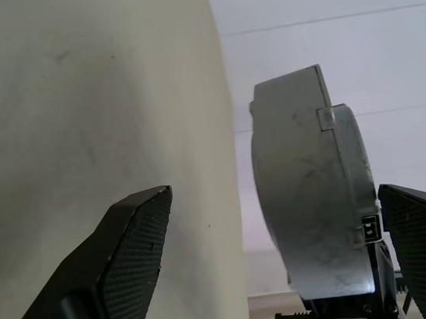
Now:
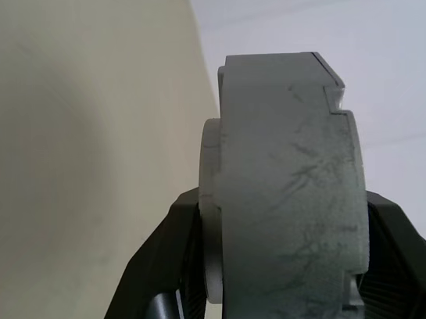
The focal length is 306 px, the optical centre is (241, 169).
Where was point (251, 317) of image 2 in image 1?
moved
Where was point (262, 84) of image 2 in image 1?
moved
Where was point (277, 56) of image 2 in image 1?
moved
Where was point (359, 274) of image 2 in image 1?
on the gripper
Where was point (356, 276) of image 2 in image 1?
on the gripper
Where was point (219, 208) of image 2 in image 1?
moved
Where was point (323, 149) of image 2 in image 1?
moved
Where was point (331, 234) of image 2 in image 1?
moved
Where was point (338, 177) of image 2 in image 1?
moved
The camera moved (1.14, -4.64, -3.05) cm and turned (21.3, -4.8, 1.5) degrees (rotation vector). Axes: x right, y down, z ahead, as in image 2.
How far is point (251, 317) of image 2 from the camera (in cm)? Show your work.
Match in image 1: it moved, so can't triangulate
Depth by eye ≈ 6.4 cm
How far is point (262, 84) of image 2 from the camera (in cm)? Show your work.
Match in image 1: it moved, so can't triangulate
Depth by eye ≈ 7.9 cm
